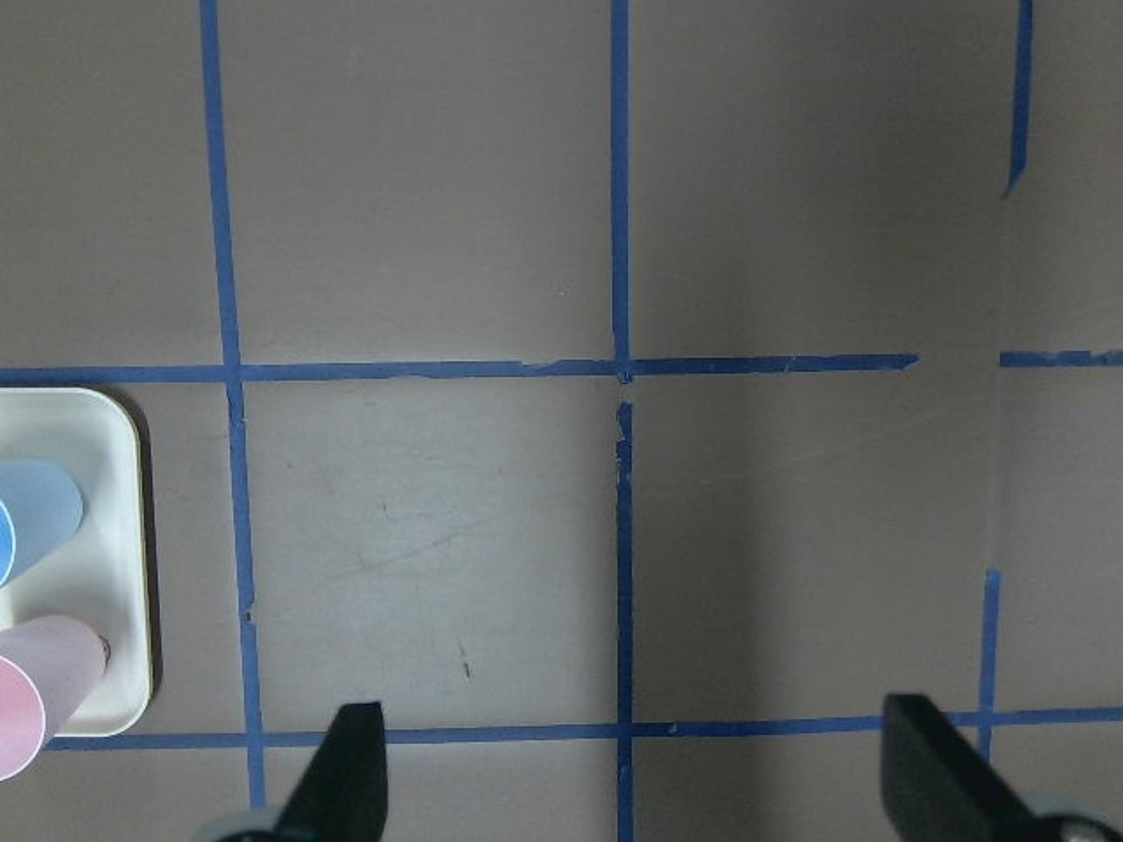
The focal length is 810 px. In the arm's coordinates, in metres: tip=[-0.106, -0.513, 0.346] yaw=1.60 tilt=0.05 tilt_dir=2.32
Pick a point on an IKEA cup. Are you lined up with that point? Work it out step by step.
IKEA cup: at (41, 499)
Going straight down, the gripper lands at: (571, 469)
Gap right in the picture ≈ -0.303 m
Gap up in the picture ≈ -0.004 m
Picture right, in the arm's axes = (cos(yaw), sin(yaw)) = (cos(1.60), sin(1.60)) = (-0.029, 1.000)
Picture up, in the arm's axes = (-sin(yaw), cos(yaw)) = (-1.000, -0.029)
Move = gap right × picture right + gap up × picture up = -0.303 × (-0.029, 1.000) + (-0.004) × (-1.000, -0.029) = (0.013, -0.303) m
Target = tip + move = (-0.106, -0.513) + (0.013, -0.303) = (-0.093, -0.816) m
Distance to move = √(0.013² + (-0.303)²) = 0.303 m
Lined up (within 0.02 m)? 0.303 ≥ 0.02, so no
